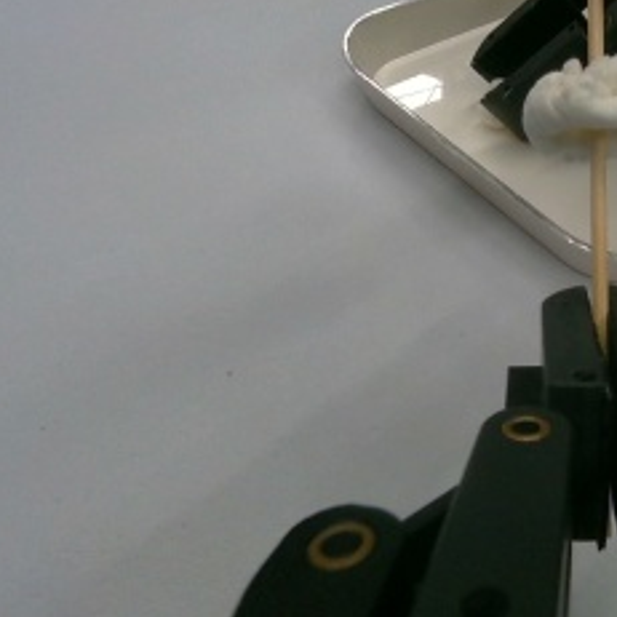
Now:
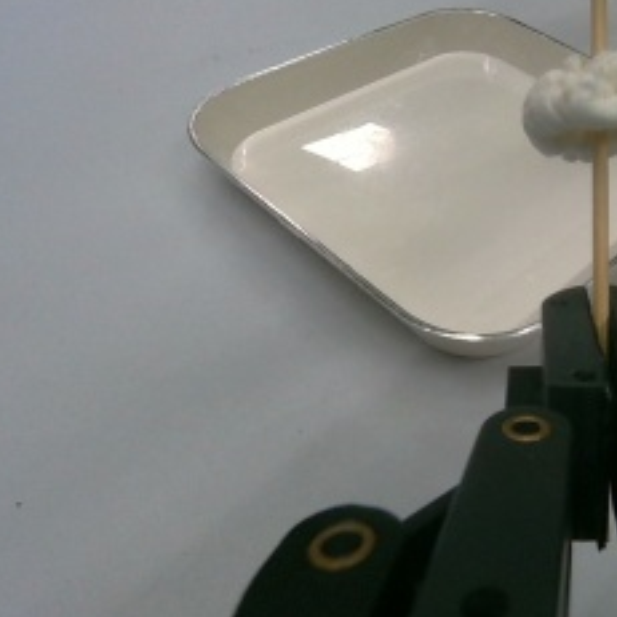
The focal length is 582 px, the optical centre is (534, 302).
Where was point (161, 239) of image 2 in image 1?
[326, 148]
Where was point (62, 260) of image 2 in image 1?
[242, 159]
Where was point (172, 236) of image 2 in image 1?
[335, 146]
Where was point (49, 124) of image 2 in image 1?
[210, 35]
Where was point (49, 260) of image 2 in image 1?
[231, 158]
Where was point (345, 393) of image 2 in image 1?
[507, 298]
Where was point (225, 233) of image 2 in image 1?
[382, 148]
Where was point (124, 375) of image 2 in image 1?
[311, 264]
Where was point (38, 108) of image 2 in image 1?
[198, 19]
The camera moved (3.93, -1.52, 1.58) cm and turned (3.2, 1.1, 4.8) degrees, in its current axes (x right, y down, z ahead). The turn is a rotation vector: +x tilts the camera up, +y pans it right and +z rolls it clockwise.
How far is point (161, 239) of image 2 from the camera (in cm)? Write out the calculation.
Same point in image 1: (326, 148)
Lens distortion: small
With the camera's turn undone = (326, 148) rotated by (-3.2, -1.1, -4.8) degrees = (305, 200)
Parallax in x = 305 − 161 = 144 px
Pixels from centre = 305 − 534 = -229 px
Depth = (focal length × move right − pixels from centre × move ahead) / parallax = (582 × 3.93 − (-229) × 1.58) / 144 = (2287.26 − (-361.82)) / 144 = 2649.08 / 144 = 18.4 cm
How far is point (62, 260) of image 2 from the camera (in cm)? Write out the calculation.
Same point in image 1: (242, 159)
Lens distortion: small
With the camera's turn undone = (242, 159) rotated by (-3.2, -1.1, -4.8) degrees = (222, 217)
Parallax in x = 222 − 62 = 160 px
Pixels from centre = 222 − 534 = -312 px
Depth = (focal length × move right − pixels from centre × move ahead) / parallax = (582 × 3.93 − (-312) × 1.58) / 160 = (2287.26 − (-492.96)) / 160 = 2780.22 / 160 = 17.4 cm
